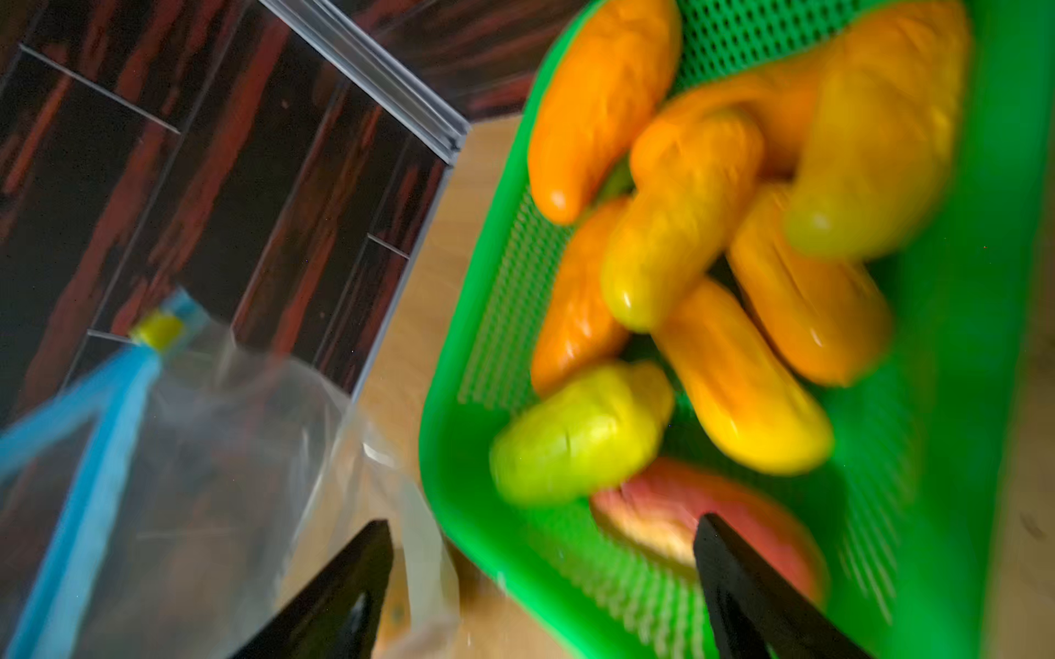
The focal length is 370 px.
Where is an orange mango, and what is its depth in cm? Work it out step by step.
Location: (613, 76)
Opposite edges: (554, 74), (642, 129)
Span in pixels = √((642 - 554)² + (129 - 74)²) = 104 px
Actual span ≈ 7.0 cm
Distance from the camera = focal length · actual span / span in pixels = 370 · 7.0 / 104 = 24.9 cm
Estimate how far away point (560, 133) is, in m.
0.25
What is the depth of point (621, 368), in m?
0.19
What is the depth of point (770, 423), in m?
0.17
